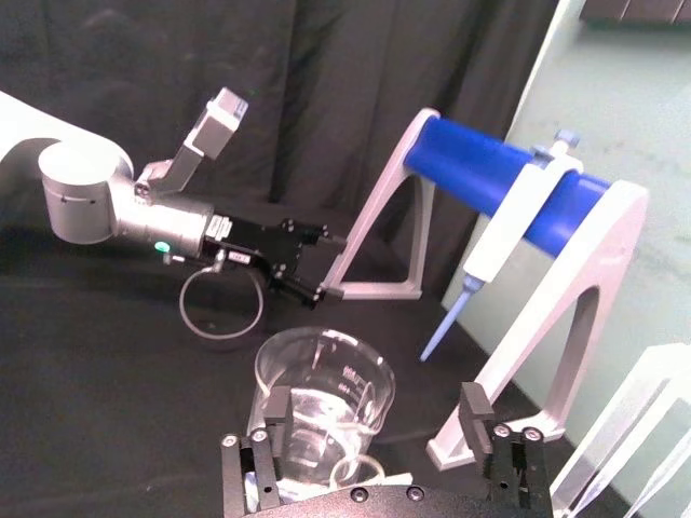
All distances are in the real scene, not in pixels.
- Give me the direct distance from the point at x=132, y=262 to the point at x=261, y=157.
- Around 37.2 centimetres
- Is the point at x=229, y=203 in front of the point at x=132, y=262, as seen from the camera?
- Nope
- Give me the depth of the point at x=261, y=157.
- Around 84.2 centimetres
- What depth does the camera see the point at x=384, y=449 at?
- Around 40.7 centimetres
